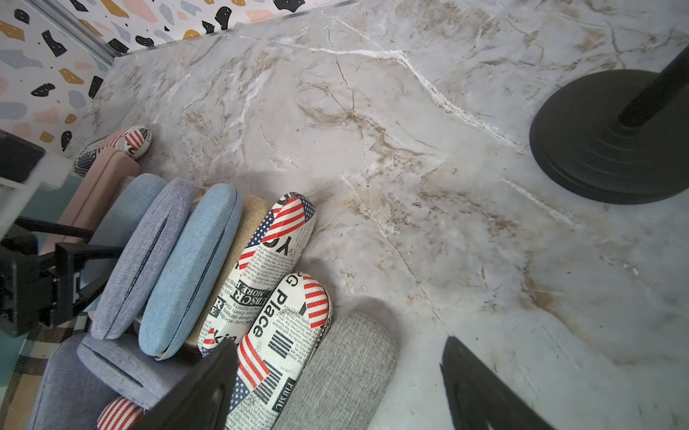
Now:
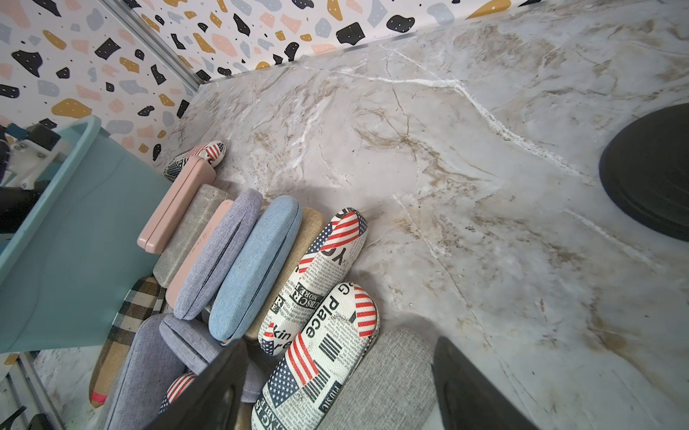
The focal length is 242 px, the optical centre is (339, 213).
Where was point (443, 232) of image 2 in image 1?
[391, 210]
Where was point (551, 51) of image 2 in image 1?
[486, 20]
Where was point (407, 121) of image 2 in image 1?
[352, 96]
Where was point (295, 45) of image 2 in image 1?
[227, 10]
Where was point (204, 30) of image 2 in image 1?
out of view
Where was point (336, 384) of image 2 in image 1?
[289, 381]
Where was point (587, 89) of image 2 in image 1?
[519, 59]
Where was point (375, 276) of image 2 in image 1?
[326, 262]
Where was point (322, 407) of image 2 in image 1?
[276, 407]
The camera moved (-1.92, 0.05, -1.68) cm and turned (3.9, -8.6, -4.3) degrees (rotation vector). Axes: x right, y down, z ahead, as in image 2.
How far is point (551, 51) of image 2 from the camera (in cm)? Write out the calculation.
In image 1: (486, 20)
Lens distortion: small, but non-square pixels can throw off triangulation
Estimated depth ≈ 28.3 cm
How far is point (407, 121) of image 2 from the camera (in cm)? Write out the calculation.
In image 1: (352, 96)
Lens distortion: small, but non-square pixels can throw off triangulation
Estimated depth ≈ 33.0 cm
